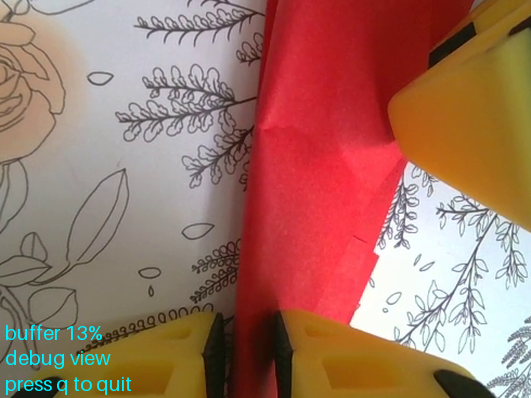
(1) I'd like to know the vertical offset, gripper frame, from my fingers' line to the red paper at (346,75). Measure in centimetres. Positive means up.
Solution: 4.9
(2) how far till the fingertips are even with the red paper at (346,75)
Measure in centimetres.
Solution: 2.9
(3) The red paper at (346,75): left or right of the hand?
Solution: right
